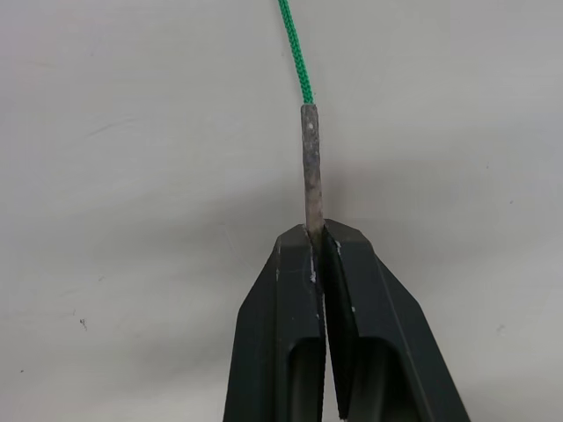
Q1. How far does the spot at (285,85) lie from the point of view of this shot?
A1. 9.9 cm

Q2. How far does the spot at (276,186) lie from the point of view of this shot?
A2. 10.2 cm

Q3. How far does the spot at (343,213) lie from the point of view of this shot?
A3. 10.1 cm

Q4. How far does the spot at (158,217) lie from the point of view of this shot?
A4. 10.5 cm

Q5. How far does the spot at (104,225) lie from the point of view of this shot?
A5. 10.6 cm

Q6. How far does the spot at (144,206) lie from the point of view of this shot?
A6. 10.5 cm

